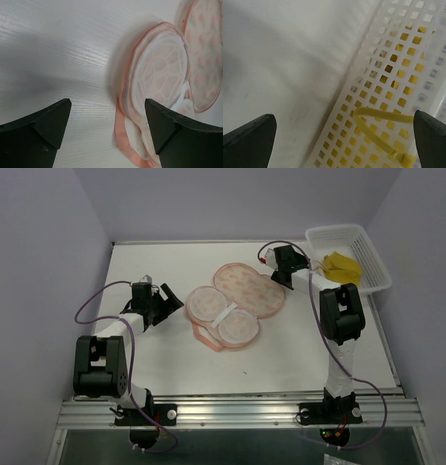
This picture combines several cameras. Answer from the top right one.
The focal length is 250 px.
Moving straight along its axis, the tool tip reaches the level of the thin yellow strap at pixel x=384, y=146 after 0.012 meters.
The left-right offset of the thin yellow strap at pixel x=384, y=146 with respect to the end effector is 0.031 meters right.
